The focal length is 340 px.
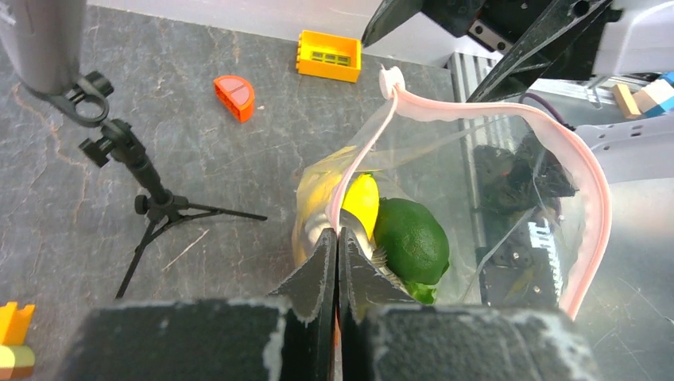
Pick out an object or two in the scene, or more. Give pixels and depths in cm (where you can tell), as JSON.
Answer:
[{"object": "yellow block", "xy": [328, 55], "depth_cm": 57.6}, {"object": "green lime", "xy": [409, 238]}, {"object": "pink strip", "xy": [592, 206]}]

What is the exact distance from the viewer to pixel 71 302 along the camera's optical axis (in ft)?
1.205

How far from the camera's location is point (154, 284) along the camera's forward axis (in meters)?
0.391

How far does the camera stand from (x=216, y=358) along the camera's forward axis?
3.0cm

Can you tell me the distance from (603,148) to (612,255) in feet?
0.885

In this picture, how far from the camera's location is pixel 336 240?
0.408ft

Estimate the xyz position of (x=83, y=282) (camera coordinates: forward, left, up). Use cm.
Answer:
(37.7, 28.8, -10.1)

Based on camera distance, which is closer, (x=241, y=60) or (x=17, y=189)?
(x=17, y=189)

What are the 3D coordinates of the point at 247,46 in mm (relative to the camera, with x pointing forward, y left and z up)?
(559, 155, 238)

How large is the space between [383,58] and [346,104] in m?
0.132

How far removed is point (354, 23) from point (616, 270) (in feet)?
1.925

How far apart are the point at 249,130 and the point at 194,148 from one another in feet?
0.260

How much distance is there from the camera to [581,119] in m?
0.657

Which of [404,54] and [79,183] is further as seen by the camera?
[404,54]

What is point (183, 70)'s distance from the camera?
515 mm

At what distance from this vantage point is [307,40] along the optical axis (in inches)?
22.14

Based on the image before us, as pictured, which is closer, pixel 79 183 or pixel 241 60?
pixel 79 183

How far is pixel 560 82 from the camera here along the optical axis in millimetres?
689
